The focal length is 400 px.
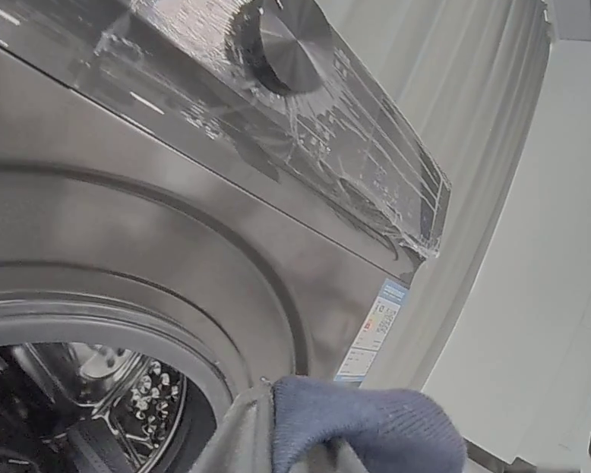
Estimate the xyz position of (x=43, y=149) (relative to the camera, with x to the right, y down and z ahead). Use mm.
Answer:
(-104, -34, 141)

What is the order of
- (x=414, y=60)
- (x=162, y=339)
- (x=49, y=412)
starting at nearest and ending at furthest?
(x=162, y=339) → (x=49, y=412) → (x=414, y=60)

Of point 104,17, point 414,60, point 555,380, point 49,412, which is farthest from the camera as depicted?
point 555,380

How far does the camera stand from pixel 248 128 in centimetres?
20.0

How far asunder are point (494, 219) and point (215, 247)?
2.580 m

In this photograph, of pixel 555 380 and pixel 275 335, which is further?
pixel 555 380

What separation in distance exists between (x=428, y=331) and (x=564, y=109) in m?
1.794

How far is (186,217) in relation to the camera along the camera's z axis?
20.4cm

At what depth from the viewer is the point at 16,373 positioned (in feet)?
1.410

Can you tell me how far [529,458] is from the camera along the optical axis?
201.9 cm

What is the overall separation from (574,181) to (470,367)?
135.8cm

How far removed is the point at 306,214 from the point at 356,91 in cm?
9.2

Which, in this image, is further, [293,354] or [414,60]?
[414,60]

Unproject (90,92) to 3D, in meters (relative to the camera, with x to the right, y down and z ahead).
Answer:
(-0.085, -0.058, 0.143)

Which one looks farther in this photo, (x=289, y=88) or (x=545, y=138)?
(x=545, y=138)

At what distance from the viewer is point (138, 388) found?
22.18 inches

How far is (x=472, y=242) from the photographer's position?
2226 mm

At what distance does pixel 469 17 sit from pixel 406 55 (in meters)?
0.549

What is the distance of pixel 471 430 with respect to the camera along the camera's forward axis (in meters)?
2.231

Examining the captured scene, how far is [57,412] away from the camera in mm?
491

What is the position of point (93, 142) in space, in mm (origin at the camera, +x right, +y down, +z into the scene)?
(-87, -39, 153)

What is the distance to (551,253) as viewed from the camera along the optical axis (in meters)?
2.244

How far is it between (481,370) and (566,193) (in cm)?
123.6
